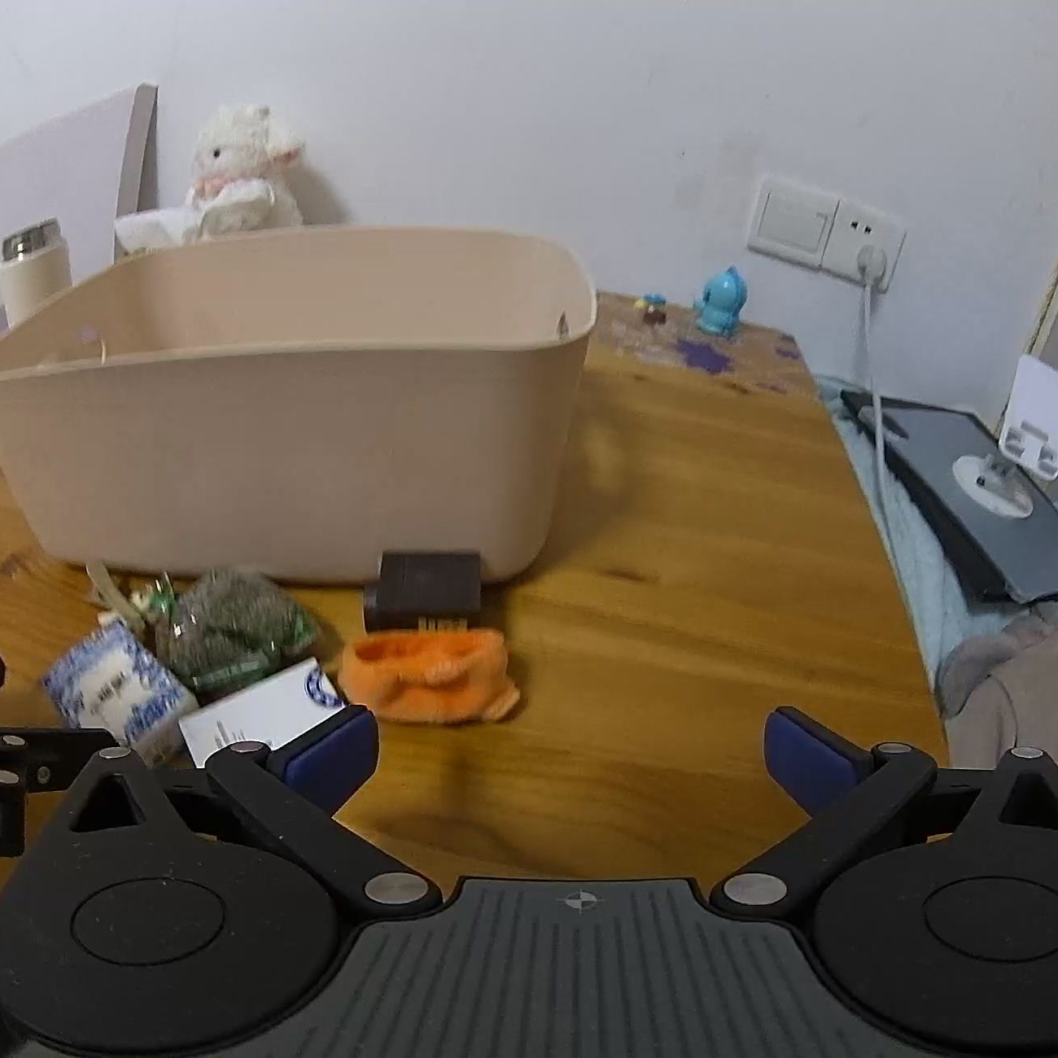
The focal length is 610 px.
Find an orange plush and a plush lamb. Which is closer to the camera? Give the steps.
Orange plush: at (413, 677), depth ~ 19.9 cm
Plush lamb: at (247, 148), depth ~ 46.2 cm
Depths: 19.9 < 46.2
Closer: orange plush
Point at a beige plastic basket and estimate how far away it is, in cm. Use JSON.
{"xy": [296, 405], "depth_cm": 18.4}
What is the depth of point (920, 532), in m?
0.480
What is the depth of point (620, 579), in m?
0.289
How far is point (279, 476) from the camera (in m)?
0.204
